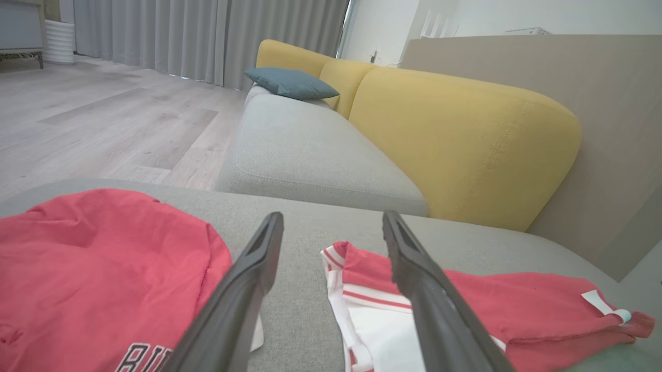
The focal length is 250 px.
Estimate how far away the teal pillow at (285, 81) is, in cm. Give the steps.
True size ≈ 65.4 cm
Opposite edges: (244, 72), (338, 93)
Size in pixels = √((338 − 244)² + (93 − 72)²) = 96 px
Depth = focal length × true size / size in pixels = 250 × 65.4 / 96 = 170.3 cm
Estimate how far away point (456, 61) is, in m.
1.22
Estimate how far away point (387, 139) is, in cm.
107.8
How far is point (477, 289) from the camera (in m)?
0.30
